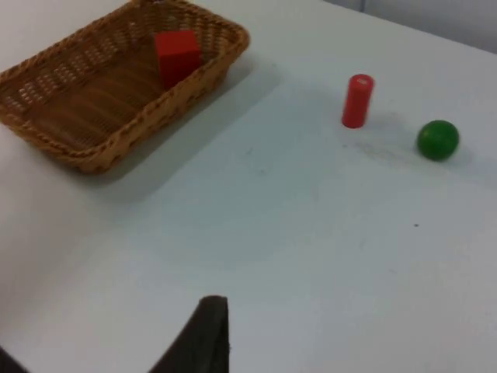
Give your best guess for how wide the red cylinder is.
2.7 cm
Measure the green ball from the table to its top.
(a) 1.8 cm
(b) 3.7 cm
(b)
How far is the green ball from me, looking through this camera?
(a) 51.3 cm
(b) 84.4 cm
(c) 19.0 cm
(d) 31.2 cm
(a)
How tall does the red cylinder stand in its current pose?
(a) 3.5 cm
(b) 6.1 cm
(b)
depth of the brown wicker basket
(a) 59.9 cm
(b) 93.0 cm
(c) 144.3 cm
(a)
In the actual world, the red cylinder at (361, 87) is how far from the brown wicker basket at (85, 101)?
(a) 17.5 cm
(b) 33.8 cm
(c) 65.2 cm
(b)
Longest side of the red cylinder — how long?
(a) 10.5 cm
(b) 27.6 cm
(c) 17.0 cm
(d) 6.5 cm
(d)
